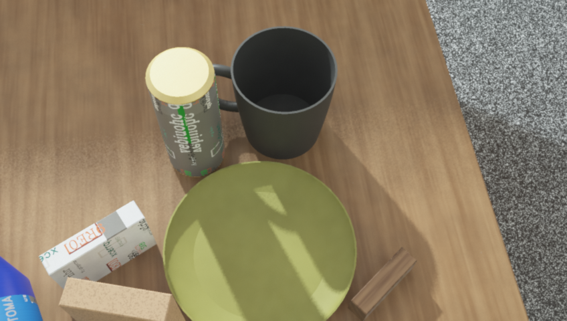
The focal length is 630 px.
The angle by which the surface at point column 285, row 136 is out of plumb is 5°.
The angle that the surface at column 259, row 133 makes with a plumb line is 5°.
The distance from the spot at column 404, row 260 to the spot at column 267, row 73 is 0.22 meters.
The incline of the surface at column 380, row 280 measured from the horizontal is 0°.
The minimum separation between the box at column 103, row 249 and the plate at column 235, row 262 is 0.01 meters.
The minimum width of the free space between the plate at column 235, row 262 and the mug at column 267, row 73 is 0.01 meters.
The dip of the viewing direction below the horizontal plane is 63°.
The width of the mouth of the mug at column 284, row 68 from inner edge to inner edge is 0.09 meters.
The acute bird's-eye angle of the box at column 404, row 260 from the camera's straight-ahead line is 43°.
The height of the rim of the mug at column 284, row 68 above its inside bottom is 0.09 meters.
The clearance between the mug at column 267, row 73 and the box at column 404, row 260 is 0.13 meters.
